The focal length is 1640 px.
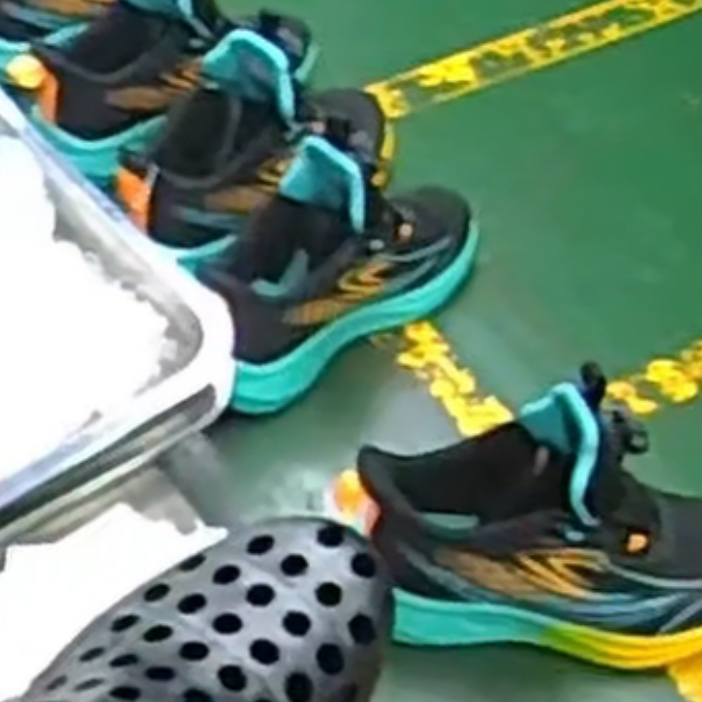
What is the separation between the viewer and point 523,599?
2.560ft

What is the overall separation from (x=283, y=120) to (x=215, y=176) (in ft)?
0.167

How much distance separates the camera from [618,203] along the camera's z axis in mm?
1027

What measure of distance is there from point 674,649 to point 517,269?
10.82 inches

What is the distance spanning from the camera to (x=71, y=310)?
2.800 ft

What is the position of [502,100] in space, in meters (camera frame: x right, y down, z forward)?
(0.101, -0.168, 1.091)

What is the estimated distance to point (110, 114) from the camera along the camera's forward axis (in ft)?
3.275

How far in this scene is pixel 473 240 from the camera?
976mm

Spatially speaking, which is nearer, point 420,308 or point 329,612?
point 329,612

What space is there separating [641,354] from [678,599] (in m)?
0.194

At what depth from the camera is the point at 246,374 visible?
0.888m

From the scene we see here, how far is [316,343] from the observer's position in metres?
0.906

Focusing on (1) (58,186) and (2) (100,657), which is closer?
(2) (100,657)

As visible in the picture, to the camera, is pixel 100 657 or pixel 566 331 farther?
pixel 566 331

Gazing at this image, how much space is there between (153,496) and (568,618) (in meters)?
0.221

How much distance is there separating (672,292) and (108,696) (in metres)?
0.560

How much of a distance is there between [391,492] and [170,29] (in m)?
0.374

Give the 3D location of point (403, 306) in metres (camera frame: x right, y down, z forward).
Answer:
(0.030, -0.026, 0.941)

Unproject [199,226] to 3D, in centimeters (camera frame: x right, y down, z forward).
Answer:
(-8.7, -7.2, 93.7)

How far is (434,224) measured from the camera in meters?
0.967

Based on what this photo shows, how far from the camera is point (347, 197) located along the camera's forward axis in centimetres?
87.2
